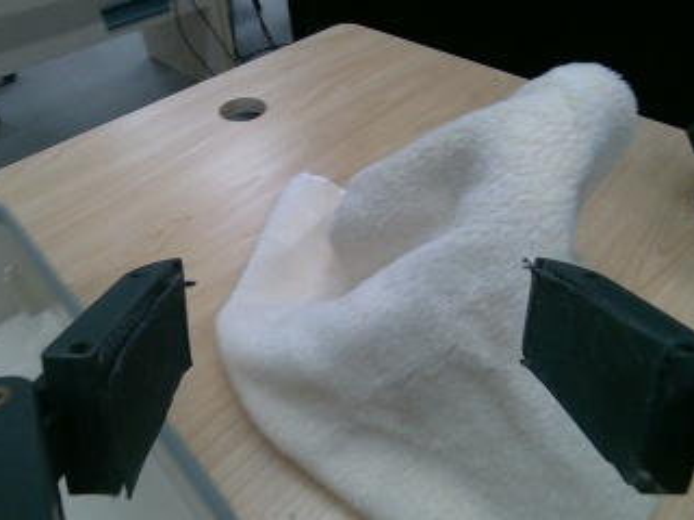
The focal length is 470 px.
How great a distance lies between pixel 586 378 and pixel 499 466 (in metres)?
0.142

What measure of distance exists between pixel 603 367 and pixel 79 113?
1.901m

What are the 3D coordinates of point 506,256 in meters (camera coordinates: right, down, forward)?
(0.057, -0.001, 0.176)

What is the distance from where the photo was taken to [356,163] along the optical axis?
41.4 centimetres

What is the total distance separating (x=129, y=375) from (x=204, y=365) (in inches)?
8.51

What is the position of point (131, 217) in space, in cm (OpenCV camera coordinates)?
(-17.2, -3.4, 36.1)

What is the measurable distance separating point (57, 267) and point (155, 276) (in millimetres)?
293

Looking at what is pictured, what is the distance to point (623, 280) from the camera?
327mm

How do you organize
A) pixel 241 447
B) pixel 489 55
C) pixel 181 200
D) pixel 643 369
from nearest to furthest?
pixel 643 369 → pixel 241 447 → pixel 181 200 → pixel 489 55

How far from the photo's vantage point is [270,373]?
0.236m

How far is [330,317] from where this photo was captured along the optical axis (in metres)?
0.213

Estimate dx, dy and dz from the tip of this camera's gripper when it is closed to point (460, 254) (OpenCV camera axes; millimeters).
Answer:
(42, -10, 67)

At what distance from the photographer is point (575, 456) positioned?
19.7 centimetres

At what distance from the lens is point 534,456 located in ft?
0.654

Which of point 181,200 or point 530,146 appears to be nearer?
point 530,146

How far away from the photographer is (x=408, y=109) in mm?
477

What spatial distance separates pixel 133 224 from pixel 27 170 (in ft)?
0.470

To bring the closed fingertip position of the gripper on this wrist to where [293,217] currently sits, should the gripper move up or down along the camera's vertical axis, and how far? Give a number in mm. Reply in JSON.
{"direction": "up", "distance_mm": 38}

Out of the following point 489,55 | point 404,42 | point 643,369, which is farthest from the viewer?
point 489,55

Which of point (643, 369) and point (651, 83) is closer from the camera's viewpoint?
point (643, 369)

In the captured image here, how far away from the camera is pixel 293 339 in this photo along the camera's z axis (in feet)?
0.751

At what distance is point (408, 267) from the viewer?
192 millimetres

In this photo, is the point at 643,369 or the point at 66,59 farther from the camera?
the point at 66,59

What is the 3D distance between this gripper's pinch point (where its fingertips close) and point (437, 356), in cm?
8.7

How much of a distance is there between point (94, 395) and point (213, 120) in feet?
1.458

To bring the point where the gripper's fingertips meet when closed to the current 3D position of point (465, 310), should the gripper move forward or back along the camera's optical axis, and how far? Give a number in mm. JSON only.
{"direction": "forward", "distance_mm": 66}

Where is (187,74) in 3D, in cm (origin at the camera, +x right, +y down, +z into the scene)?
(-62.7, -72.9, 179.8)
